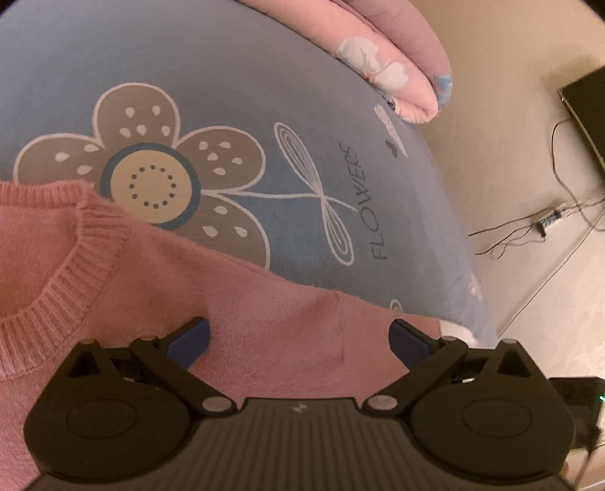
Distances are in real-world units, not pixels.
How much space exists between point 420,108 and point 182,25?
0.629 m

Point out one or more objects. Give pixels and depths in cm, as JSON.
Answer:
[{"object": "beige floor", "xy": [511, 151], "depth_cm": 94.3}, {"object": "big brown flower", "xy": [151, 181], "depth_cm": 15.0}, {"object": "blue bedsheet", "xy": [265, 76], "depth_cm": 27.1}, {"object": "rolled pink floral quilt", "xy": [393, 64], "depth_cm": 50.0}]

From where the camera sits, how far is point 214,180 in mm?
181

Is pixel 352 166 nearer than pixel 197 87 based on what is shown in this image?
No

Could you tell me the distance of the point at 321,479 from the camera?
0.134 ft

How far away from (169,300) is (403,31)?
0.653m

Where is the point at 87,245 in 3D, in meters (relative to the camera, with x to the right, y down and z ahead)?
(-0.100, -0.004, 0.105)

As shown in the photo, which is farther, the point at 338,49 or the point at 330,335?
the point at 338,49

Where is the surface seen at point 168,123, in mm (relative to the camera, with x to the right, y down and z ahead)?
(-93, -92, 169)

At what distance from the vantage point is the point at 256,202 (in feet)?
0.654

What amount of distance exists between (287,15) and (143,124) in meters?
0.394

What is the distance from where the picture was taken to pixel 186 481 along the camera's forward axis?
1.46 inches

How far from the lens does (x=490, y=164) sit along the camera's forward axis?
103.0cm

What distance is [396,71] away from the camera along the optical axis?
51.4 cm

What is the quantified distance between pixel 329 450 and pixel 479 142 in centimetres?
141.1

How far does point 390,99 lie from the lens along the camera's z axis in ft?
1.957

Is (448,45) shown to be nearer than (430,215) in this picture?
No

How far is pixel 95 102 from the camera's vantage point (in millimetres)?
131
